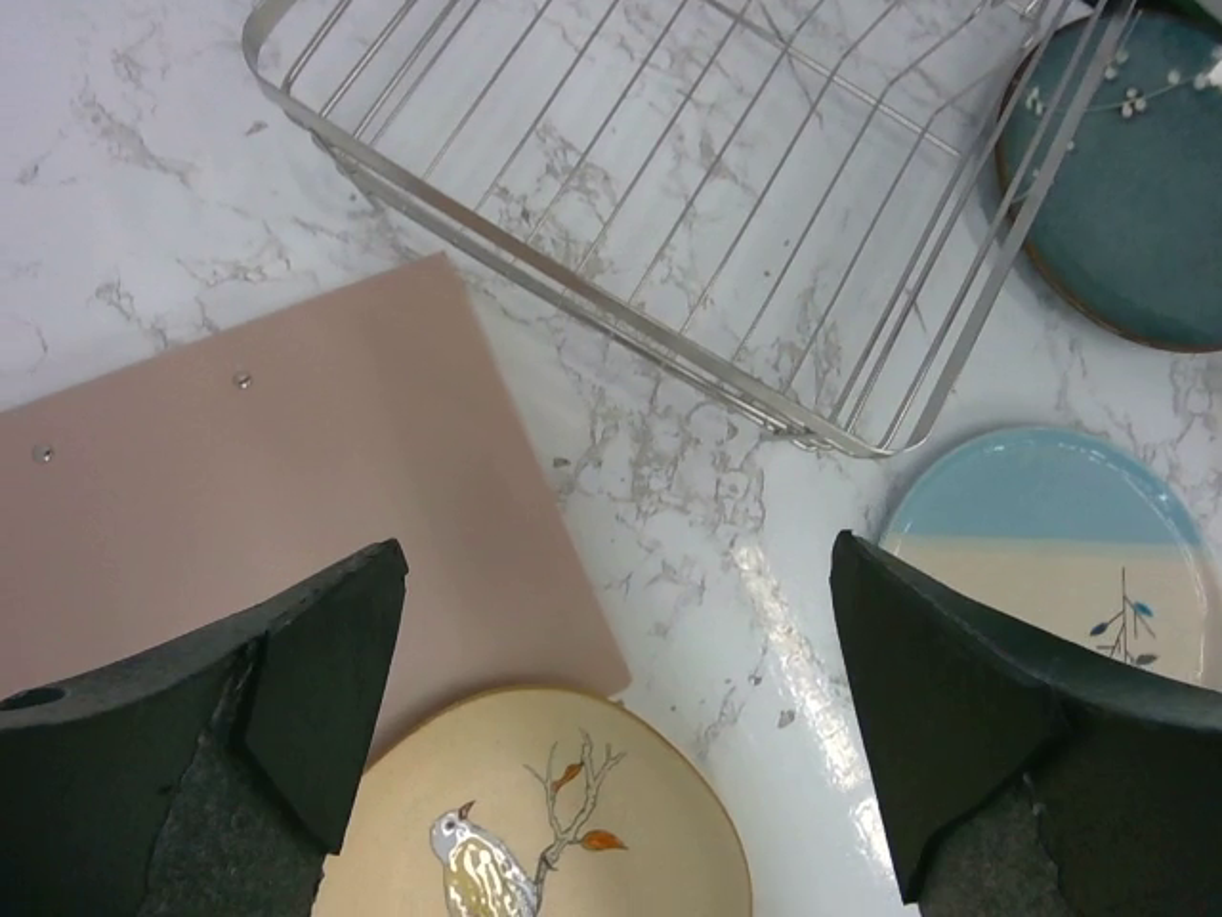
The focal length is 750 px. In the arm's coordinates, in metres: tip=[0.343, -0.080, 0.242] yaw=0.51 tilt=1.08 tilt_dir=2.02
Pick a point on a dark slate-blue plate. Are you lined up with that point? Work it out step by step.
Dark slate-blue plate: pixel (1127, 234)
Where the gripper would land if it went straight down: (572, 587)
Gap right in the picture ≈ 0.330 m
Gap up in the picture ≈ 0.206 m
Picture right, in the arm's axes = (cos(yaw), sin(yaw)) = (cos(0.51), sin(0.51)) = (0.873, 0.488)
Picture up, in the arm's axes = (-sin(yaw), cos(yaw)) = (-0.488, 0.873)
Move = gap right * picture right + gap up * picture up = 0.330 * (0.873, 0.488) + 0.206 * (-0.488, 0.873) = (0.188, 0.341) m
Target = tip + move = (0.343, -0.080) + (0.188, 0.341) = (0.531, 0.261) m
Length of the move = sqrt(0.188^2 + 0.341^2) = 0.389 m
Lined up (within 0.02 m)? 0.389 >= 0.02, so no
